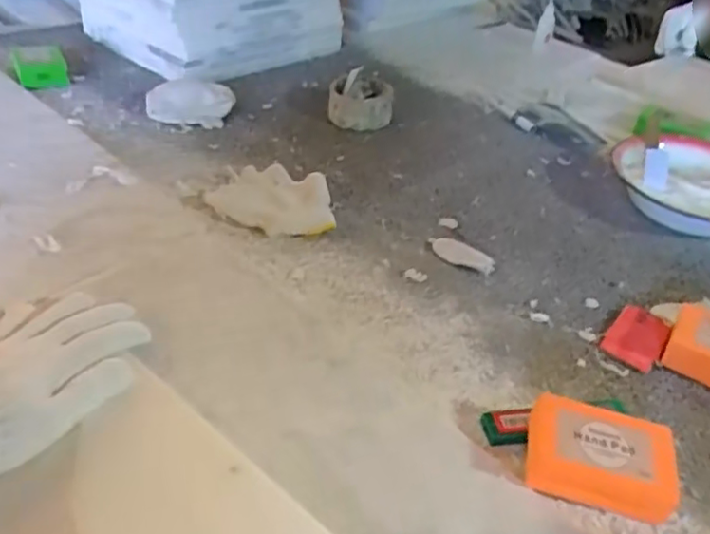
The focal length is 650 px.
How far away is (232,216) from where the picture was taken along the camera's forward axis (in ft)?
2.139

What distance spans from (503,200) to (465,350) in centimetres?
23.8

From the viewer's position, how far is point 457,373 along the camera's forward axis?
1.677 ft

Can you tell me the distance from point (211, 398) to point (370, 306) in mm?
162

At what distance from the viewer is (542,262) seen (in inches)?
24.91

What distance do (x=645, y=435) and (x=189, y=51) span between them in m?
0.715

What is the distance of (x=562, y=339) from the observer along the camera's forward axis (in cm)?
55.4

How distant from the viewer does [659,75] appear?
1051 millimetres

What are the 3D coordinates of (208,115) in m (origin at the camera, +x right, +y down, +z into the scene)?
(-0.182, -0.189, 0.812)

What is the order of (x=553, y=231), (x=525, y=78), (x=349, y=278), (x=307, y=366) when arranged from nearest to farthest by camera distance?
1. (x=307, y=366)
2. (x=349, y=278)
3. (x=553, y=231)
4. (x=525, y=78)

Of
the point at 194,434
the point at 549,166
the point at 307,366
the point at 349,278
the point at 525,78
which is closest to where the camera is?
the point at 194,434

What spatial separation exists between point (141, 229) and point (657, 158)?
1.724 ft

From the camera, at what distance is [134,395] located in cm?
46.1

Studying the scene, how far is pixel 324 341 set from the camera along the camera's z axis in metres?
0.513

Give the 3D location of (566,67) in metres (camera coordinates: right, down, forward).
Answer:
(0.331, -0.311, 0.990)

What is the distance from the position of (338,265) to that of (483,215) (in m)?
0.182

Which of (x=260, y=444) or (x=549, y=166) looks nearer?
(x=260, y=444)

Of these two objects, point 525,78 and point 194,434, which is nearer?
point 194,434

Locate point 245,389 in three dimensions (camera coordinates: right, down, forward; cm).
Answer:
(-7.9, 8.8, 47.7)

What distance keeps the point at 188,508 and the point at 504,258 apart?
37.4cm

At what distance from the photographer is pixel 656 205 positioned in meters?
0.688

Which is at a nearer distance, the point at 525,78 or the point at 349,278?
the point at 349,278

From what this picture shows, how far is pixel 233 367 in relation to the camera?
1.606 feet
